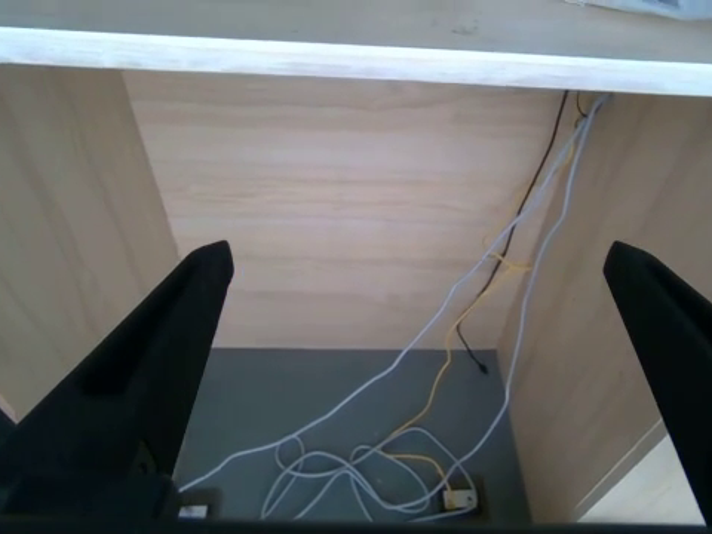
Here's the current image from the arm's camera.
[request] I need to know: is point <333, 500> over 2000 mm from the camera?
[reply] no
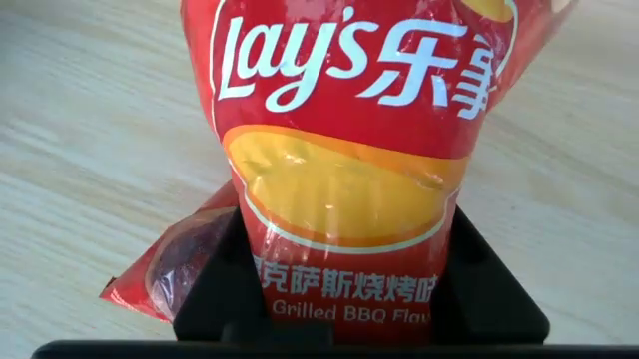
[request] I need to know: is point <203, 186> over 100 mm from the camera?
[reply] yes
